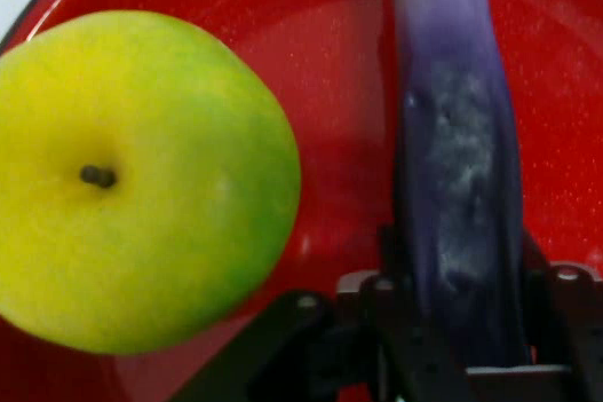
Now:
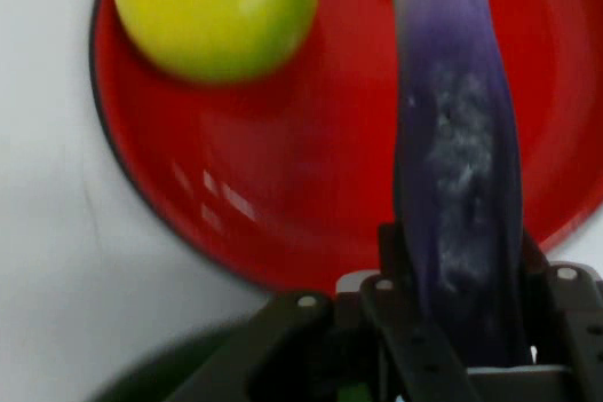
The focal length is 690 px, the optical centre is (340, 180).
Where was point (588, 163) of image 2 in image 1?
out of view
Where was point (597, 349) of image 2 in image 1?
on the gripper
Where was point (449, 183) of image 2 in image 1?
moved
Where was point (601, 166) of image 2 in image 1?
out of view
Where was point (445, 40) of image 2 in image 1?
moved
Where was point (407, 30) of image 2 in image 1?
moved
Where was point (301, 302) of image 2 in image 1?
on the gripper
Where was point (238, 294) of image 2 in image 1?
out of view
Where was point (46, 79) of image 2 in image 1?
out of view
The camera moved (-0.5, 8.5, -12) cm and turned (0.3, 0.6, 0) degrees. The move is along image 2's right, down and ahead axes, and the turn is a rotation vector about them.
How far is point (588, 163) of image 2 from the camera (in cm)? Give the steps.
Same point in image 1: out of view, so can't triangulate
Depth ≈ 28.1 cm
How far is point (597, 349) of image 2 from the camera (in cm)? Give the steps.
Same point in image 1: it moves with the camera, so can't triangulate
Depth ≈ 11.4 cm
